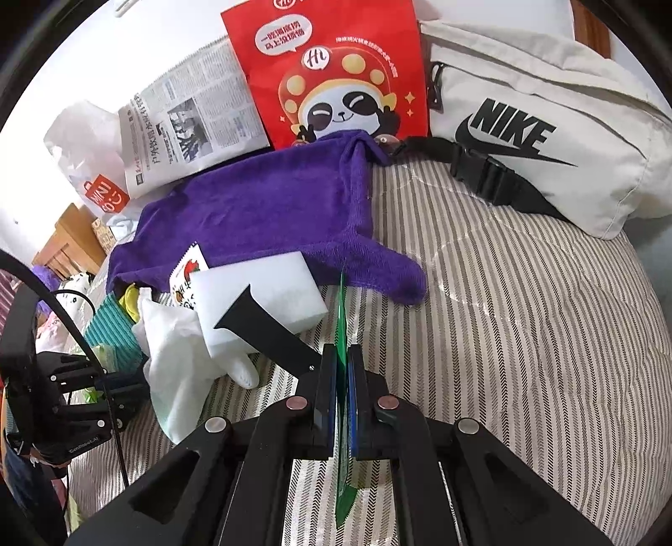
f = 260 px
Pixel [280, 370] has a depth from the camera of 17 cm.
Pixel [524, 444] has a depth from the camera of 11 cm.
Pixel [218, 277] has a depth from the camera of 15 cm.
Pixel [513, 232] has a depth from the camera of 20 cm.
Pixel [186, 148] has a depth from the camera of 33 cm.
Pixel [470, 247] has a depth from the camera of 20 cm.
